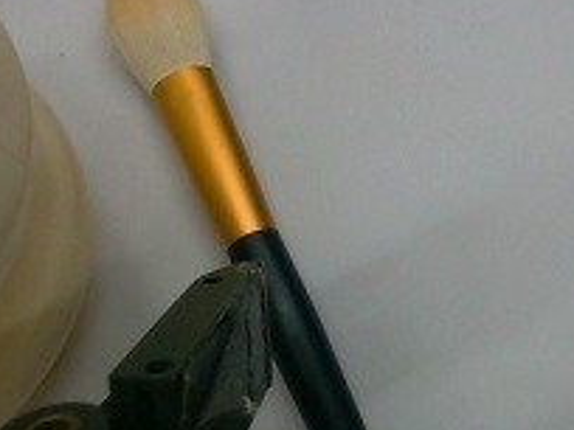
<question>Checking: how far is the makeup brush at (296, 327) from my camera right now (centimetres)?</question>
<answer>Its depth is about 13.3 centimetres.</answer>
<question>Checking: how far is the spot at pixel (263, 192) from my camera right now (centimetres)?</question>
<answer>Its depth is about 15.7 centimetres.</answer>
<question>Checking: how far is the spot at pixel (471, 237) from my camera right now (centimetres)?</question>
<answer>Its depth is about 15.2 centimetres.</answer>
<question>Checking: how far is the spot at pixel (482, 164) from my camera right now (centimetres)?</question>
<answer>Its depth is about 16.1 centimetres.</answer>
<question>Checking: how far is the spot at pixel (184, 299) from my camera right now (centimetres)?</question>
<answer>Its depth is about 9.0 centimetres.</answer>
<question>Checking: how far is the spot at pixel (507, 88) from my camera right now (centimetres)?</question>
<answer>Its depth is about 17.1 centimetres.</answer>
